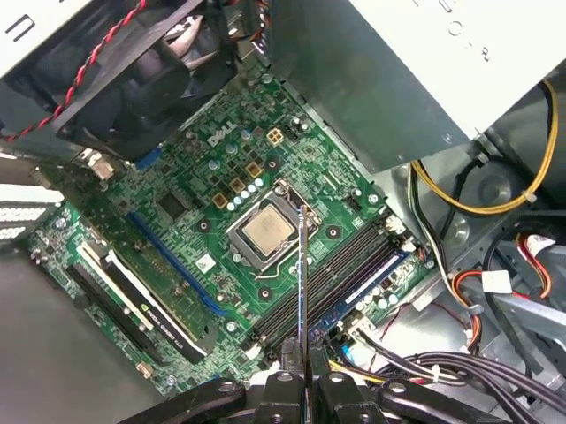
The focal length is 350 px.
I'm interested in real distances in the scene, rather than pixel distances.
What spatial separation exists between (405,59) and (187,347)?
0.199m

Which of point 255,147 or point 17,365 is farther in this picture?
point 255,147

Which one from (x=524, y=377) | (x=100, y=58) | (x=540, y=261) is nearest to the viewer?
(x=100, y=58)

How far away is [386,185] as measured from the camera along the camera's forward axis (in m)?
0.301

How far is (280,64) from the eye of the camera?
11.02 inches

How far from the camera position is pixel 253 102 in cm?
28.8

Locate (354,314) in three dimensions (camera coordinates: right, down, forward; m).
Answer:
(0.059, 0.079, 0.284)

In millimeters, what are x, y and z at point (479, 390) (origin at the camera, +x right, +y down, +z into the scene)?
(132, 116, 231)

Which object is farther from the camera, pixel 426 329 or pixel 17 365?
pixel 426 329

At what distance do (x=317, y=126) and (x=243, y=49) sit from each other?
0.083 metres

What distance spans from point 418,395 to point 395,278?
0.201 metres

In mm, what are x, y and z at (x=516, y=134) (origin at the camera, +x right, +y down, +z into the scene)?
(184, -64, 271)

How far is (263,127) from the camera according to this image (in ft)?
0.946

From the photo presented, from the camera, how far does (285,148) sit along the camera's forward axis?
0.947ft

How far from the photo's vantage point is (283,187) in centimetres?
28.5

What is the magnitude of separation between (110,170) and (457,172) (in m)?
0.285

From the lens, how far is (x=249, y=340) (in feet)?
0.905

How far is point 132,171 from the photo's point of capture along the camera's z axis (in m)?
0.285

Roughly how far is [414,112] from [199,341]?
18.6cm

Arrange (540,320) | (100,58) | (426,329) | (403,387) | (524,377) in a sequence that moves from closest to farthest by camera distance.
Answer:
(403,387) → (100,58) → (540,320) → (524,377) → (426,329)

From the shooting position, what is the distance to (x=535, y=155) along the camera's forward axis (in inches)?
10.58

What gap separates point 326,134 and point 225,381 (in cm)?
22.8

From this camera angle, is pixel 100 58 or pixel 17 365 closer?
pixel 100 58
